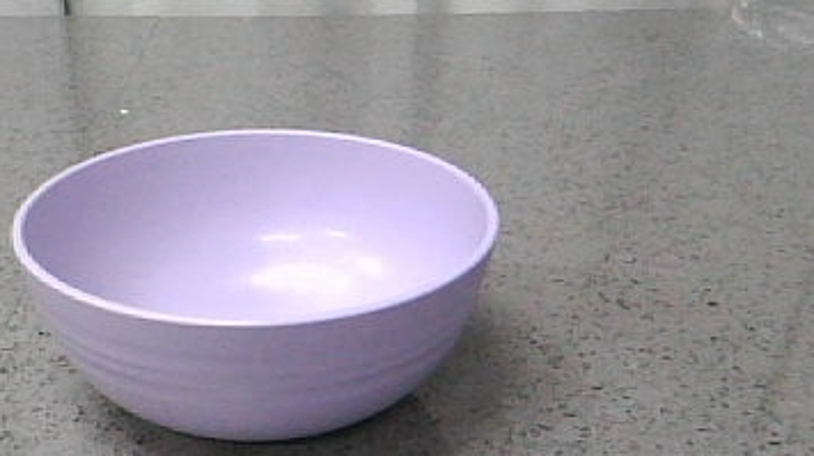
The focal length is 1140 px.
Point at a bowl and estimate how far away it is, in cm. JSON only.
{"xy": [246, 285], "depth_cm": 37.1}
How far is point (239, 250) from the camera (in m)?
0.37
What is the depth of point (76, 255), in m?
0.34
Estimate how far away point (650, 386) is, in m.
0.34
